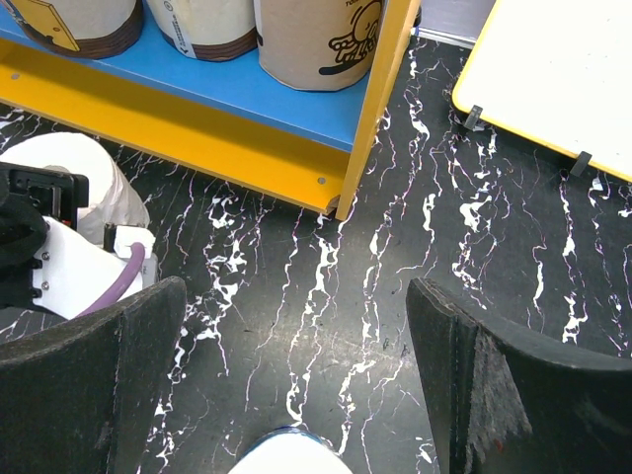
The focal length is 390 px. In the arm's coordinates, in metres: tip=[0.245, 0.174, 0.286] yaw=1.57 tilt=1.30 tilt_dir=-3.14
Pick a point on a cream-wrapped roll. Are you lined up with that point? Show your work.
Cream-wrapped roll: pixel (317, 44)
Spot straight below the gripper: (298, 365)
Gap right in the image ≈ 0.012 m
Gap up in the image ≈ 0.213 m
Image right, in the arm's axes = (cos(yaw), sin(yaw)) = (cos(1.57), sin(1.57)) = (0.001, 1.000)
Image up, in the arm's axes = (-sin(yaw), cos(yaw)) = (-1.000, 0.001)
Move = gap right * image right + gap up * image up = 0.012 * (0.001, 1.000) + 0.213 * (-1.000, 0.001) = (-0.213, 0.012) m
New position = tip + move = (0.245, 0.174) + (-0.213, 0.012) = (0.032, 0.186) m
Length of the move = sqrt((-0.213)^2 + 0.012^2) = 0.213 m
Lined up (within 0.02 m)? 0.213 >= 0.02, so no
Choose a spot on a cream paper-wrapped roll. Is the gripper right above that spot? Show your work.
Cream paper-wrapped roll: pixel (86, 29)
Spot straight below the gripper: (298, 365)
Gap right in the image ≈ -0.175 m
Gap up in the image ≈ 0.240 m
Image right, in the arm's axes = (cos(yaw), sin(yaw)) = (cos(1.57), sin(1.57)) = (0.001, 1.000)
Image up, in the arm's axes = (-sin(yaw), cos(yaw)) = (-1.000, 0.001)
Move = gap right * image right + gap up * image up = -0.175 * (0.001, 1.000) + 0.240 * (-1.000, 0.001) = (-0.240, -0.175) m
New position = tip + move = (0.245, 0.174) + (-0.240, -0.175) = (0.005, -0.001) m
Length of the move = sqrt((-0.240)^2 + (-0.175)^2) = 0.297 m
Lined up (within 0.02 m)? 0.297 >= 0.02, so no
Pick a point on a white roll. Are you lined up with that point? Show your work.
White roll: pixel (77, 153)
Spot straight below the gripper: (298, 365)
Gap right in the image ≈ -0.209 m
Gap up in the image ≈ 0.178 m
Image right, in the arm's axes = (cos(yaw), sin(yaw)) = (cos(1.57), sin(1.57)) = (0.001, 1.000)
Image up, in the arm's axes = (-sin(yaw), cos(yaw)) = (-1.000, 0.001)
Move = gap right * image right + gap up * image up = -0.209 * (0.001, 1.000) + 0.178 * (-1.000, 0.001) = (-0.178, -0.209) m
New position = tip + move = (0.245, 0.174) + (-0.178, -0.209) = (0.067, -0.035) m
Length of the move = sqrt((-0.178)^2 + (-0.209)^2) = 0.275 m
Lined up (within 0.02 m)? 0.275 >= 0.02, so no
